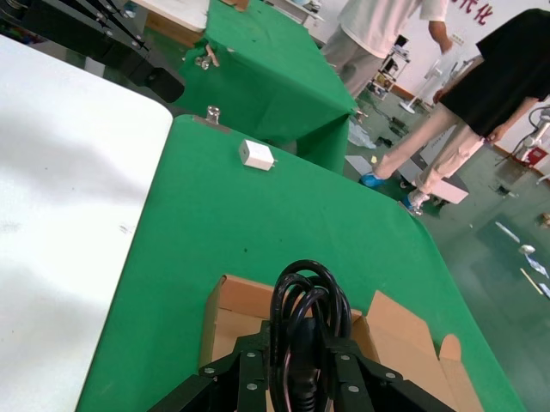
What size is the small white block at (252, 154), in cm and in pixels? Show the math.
Real size ≈ 6.4 cm
Edge pixels: (239, 150), (273, 160)
Size in the image = √((273 − 239)² + (160 − 150)²) = 35 px
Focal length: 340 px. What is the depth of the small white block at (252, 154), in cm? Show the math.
Distance = focal length × real size / size in the image = 340 × 6.4 / 35 = 62.2 cm
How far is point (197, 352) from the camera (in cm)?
32.2
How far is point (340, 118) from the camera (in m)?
1.219
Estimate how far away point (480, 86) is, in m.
1.980
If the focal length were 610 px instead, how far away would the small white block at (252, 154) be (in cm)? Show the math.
Distance = focal length × real size / size in the image = 610 × 6.4 / 35 = 111.5 cm
